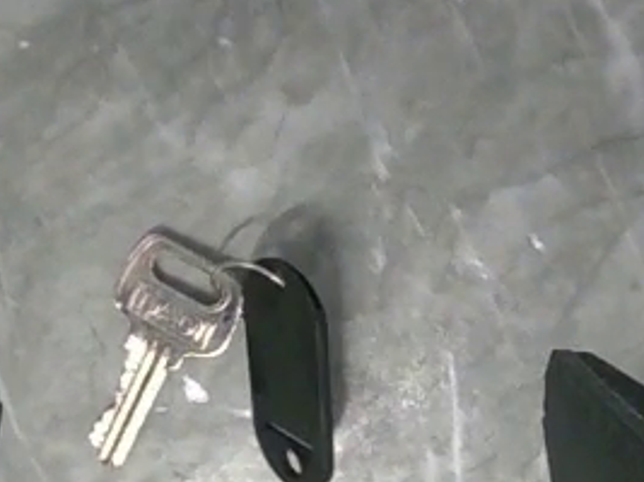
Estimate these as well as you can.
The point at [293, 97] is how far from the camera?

~19.0 centimetres

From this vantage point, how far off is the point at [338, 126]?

~19.0 centimetres

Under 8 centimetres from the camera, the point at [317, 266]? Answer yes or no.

No

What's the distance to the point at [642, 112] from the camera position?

~18.3 centimetres

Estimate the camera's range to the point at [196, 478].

~21.8 centimetres

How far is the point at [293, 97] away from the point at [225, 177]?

~2.0 centimetres

